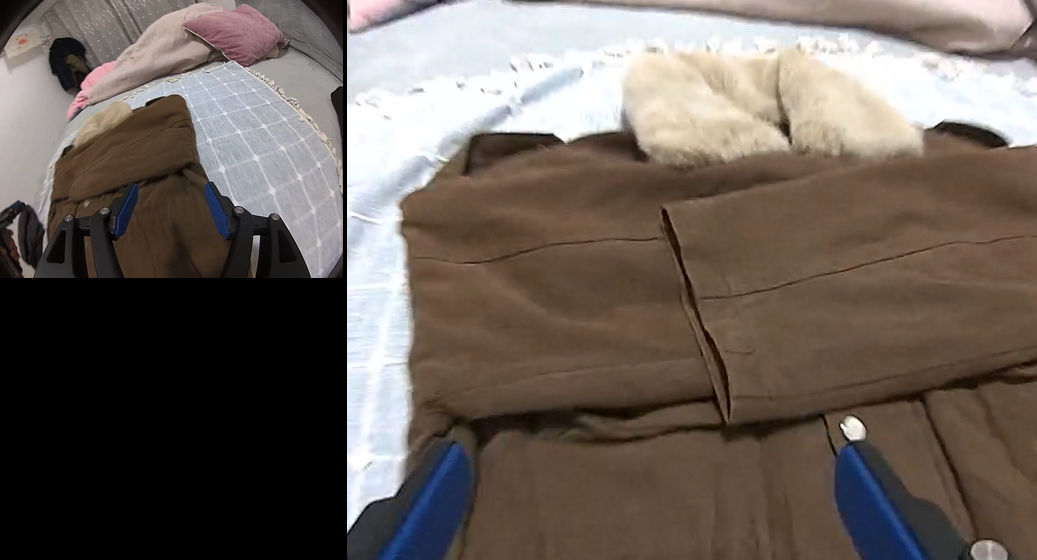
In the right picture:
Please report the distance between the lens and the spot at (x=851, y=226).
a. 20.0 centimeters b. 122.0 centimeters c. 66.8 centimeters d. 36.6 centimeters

d.

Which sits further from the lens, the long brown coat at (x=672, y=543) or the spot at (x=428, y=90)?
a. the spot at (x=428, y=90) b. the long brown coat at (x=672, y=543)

a.

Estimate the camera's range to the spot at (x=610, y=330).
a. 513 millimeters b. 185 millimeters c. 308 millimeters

c.

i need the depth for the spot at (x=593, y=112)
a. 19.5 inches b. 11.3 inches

a.

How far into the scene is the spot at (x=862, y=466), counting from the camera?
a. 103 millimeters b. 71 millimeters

a.

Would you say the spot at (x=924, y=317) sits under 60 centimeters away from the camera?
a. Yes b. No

a.

